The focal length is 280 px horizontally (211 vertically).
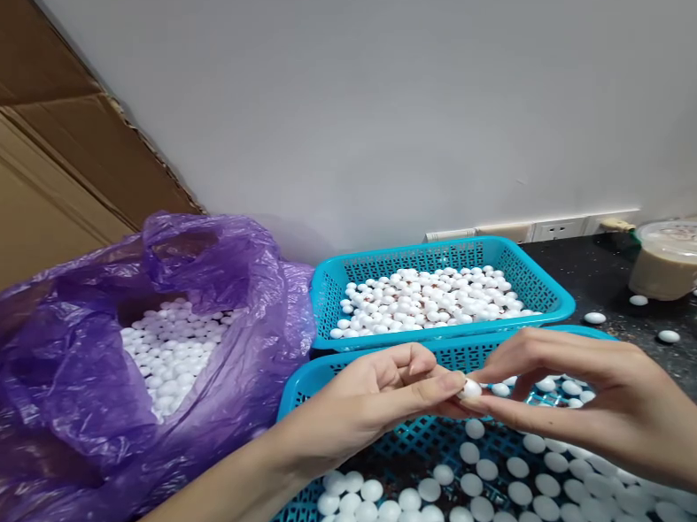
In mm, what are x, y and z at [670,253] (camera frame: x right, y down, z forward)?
(321, -12, 240)

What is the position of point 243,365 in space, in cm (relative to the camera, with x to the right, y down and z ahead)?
(-7.8, 10.5, 22.0)

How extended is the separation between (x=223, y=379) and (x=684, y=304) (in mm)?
488

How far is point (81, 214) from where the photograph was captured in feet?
1.46

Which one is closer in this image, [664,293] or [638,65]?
[664,293]

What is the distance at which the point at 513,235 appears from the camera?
1.481 feet

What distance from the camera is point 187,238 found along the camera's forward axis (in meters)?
0.44

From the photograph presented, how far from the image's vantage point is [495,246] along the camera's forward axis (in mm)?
388

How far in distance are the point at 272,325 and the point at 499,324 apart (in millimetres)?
225

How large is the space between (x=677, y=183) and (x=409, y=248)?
0.46 metres

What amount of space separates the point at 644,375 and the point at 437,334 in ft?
0.63

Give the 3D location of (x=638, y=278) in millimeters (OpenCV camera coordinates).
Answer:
(349, 27, 292)

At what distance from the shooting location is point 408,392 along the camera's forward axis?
14.8 centimetres

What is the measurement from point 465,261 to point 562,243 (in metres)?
0.20

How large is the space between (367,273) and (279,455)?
322 millimetres

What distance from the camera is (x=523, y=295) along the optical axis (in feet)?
1.06

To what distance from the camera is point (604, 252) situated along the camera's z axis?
0.39m

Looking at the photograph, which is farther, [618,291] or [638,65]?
[638,65]

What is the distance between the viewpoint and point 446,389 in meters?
0.15

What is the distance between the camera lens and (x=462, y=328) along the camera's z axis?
0.29 meters
